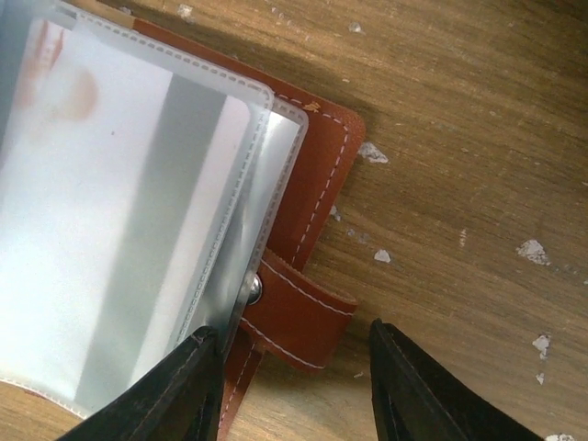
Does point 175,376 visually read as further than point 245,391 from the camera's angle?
No

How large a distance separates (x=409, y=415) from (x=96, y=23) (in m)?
0.103

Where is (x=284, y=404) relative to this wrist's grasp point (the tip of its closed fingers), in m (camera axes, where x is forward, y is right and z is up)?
(0.006, -0.004, -0.019)

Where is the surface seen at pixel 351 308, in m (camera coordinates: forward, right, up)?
(0.085, 0.013, -0.020)

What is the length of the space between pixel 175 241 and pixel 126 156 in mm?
22

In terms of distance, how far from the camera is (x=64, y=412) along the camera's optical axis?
0.348 ft

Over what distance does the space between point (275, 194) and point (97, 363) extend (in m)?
0.063

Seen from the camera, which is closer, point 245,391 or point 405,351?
point 405,351

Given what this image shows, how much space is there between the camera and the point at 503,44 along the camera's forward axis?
0.084 m

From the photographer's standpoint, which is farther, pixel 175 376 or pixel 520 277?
pixel 520 277

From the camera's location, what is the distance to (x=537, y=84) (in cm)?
8.5

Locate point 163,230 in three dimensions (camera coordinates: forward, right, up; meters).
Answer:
(0.082, -0.030, -0.002)

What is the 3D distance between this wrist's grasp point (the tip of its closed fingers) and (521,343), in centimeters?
6.0

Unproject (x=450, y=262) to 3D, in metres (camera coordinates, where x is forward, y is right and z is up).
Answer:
(0.093, 0.040, -0.010)

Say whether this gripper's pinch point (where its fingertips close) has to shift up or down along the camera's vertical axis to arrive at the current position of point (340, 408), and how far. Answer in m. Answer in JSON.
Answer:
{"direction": "down", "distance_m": 0.020}

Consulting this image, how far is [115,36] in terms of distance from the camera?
0.075 meters

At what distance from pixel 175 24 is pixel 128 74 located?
2.1 centimetres

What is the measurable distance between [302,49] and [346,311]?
6.4 centimetres

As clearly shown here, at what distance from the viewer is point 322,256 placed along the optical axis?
0.310ft

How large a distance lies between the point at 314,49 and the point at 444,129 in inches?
1.47

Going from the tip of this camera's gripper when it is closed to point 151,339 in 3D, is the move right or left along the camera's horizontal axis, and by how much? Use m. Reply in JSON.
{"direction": "left", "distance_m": 0.036}

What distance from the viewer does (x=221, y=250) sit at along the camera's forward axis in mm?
82

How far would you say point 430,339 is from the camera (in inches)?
3.81

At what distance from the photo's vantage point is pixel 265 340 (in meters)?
0.087

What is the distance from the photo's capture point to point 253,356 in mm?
94
